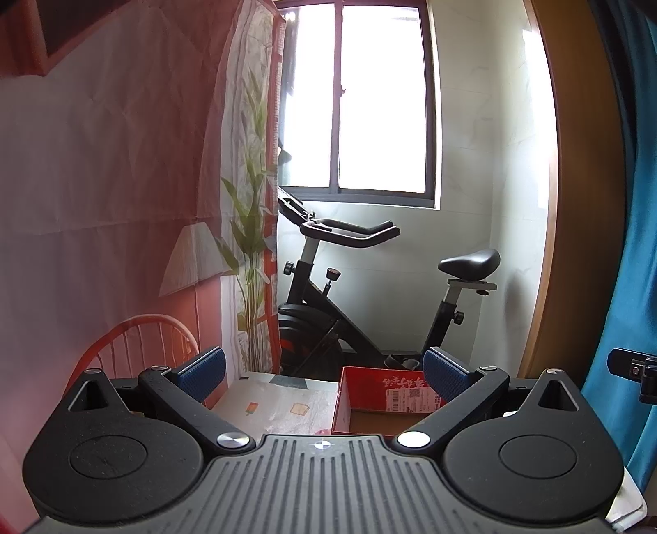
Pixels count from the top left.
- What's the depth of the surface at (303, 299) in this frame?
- 120.1 centimeters
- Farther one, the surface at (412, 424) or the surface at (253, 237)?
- the surface at (253, 237)
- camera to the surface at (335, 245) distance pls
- 142.2 centimeters
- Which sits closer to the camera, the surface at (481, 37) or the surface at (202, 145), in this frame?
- the surface at (202, 145)
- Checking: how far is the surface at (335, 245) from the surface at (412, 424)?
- 94.5 centimeters
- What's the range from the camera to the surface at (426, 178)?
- 141.9 centimeters
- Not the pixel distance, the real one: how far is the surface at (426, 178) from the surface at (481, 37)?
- 86.1 centimeters
